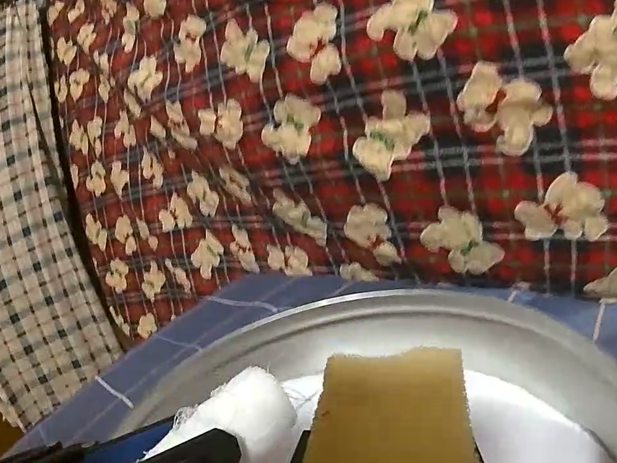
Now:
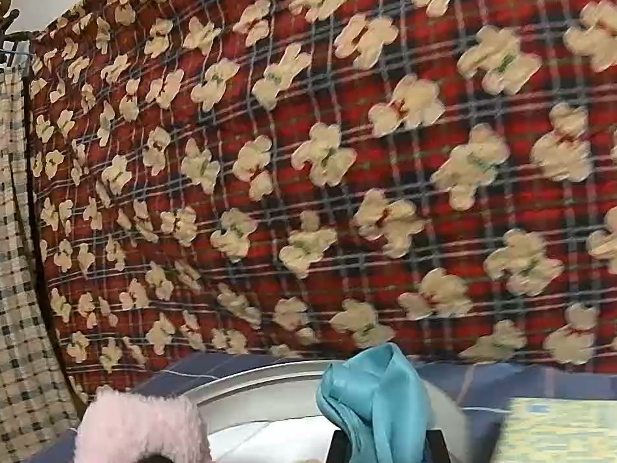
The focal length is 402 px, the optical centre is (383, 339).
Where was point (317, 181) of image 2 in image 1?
[403, 53]
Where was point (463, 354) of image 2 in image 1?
[589, 287]
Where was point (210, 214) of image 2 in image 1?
[259, 106]
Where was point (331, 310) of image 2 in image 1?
[421, 221]
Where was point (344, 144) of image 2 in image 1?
[439, 6]
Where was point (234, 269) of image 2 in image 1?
[292, 171]
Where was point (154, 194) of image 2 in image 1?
[190, 92]
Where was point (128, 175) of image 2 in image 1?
[159, 75]
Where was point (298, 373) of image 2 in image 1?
[383, 307]
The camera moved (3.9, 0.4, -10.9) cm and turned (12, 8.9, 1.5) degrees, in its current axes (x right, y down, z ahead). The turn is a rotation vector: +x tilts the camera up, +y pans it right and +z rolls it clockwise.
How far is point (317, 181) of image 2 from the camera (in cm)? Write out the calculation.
Same point in image 1: (403, 53)
Lens distortion: too large to triangulate
Depth by eye ≈ 40.9 cm
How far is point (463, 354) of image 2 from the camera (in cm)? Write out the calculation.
Same point in image 1: (589, 287)
Lens distortion: too large to triangulate
Depth by eye ≈ 45.7 cm
